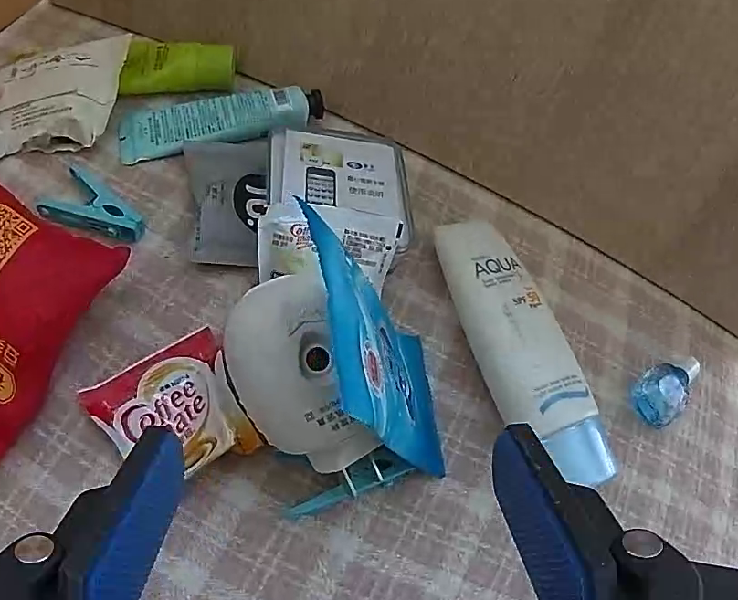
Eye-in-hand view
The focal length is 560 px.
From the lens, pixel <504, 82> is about 26.5 cm away.
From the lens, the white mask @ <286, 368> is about 18.0 cm away.
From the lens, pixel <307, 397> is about 17.8 cm away.
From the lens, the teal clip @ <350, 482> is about 19.6 cm away.
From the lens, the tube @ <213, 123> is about 27.4 cm away.
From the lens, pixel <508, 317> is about 24.1 cm away.
